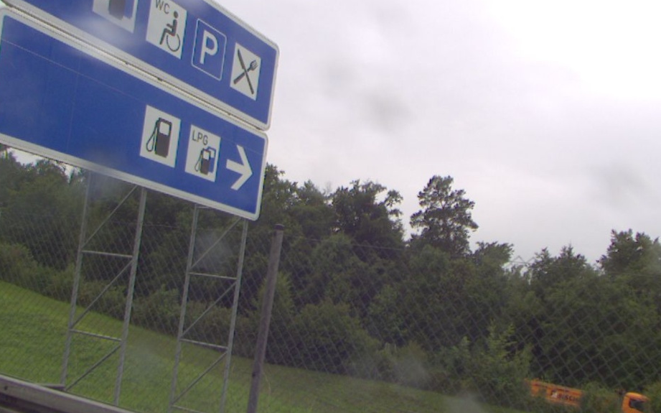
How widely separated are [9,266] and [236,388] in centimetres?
4421

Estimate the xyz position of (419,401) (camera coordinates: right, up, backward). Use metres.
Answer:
(5.37, -11.31, -41.71)

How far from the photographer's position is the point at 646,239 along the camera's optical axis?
69.0 meters

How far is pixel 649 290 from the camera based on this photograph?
6234 cm

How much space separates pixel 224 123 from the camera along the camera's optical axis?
32.7 feet

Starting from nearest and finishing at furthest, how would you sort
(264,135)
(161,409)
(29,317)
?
(264,135), (161,409), (29,317)

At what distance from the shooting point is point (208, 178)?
31.7 feet

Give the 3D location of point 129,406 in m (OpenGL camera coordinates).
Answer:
(-10.56, -10.04, -36.20)

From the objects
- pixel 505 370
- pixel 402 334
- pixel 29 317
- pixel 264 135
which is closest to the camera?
pixel 264 135

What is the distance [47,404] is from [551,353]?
130 ft

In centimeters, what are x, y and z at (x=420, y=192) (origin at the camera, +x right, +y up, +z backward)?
(963, 127, -7675)

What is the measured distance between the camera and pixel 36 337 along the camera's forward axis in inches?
1992

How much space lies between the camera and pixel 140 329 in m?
57.0

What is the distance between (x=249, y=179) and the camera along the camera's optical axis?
1045cm

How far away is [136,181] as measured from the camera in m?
8.58

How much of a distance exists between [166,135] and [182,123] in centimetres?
34

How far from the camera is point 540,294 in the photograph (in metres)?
67.8

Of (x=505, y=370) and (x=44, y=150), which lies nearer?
(x=44, y=150)

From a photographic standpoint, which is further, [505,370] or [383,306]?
[383,306]

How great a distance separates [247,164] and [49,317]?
1961 inches

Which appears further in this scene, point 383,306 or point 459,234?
point 459,234

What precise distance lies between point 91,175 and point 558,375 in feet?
180

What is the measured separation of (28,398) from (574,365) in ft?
134
